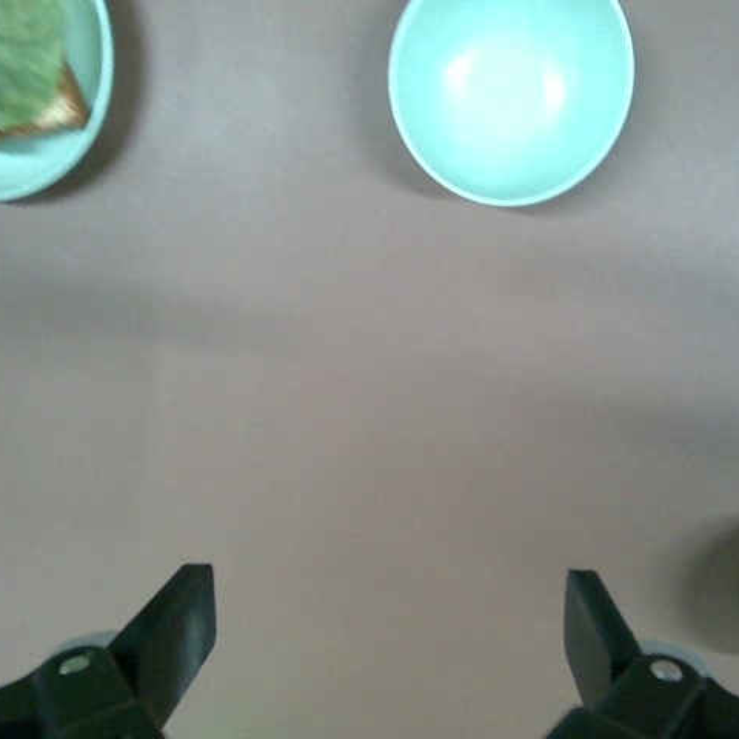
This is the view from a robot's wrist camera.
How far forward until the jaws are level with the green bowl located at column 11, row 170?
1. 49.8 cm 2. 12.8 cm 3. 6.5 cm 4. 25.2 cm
4.

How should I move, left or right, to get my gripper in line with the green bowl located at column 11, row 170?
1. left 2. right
1.

